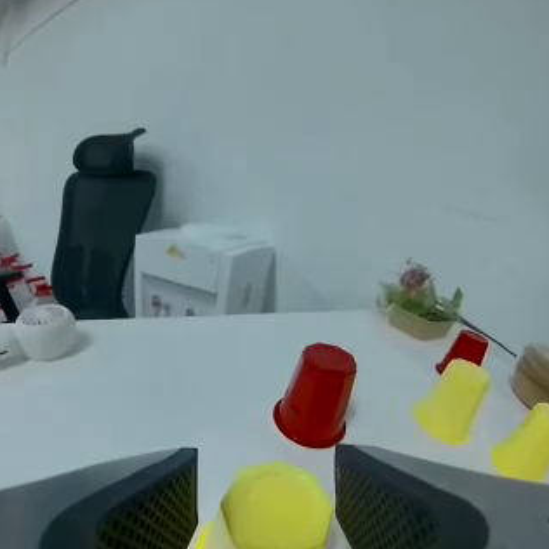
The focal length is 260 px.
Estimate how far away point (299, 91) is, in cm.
65.3
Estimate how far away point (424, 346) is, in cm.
48.7
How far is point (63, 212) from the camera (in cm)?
86.1
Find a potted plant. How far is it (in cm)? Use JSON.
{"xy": [410, 301], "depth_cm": 53.2}
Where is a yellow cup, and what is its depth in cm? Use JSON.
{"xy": [445, 412], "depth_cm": 24.5}
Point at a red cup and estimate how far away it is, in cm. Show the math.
Location: (311, 412)
Opposite edges: (299, 441), (344, 351)
Apparent size = √((344 - 299)² + (441 - 351)²) = 101 px
Physical size ≈ 9.2 cm
Distance from the camera = focal length · physical size / apparent size = 260 · 9.2 / 101 = 23.7 cm
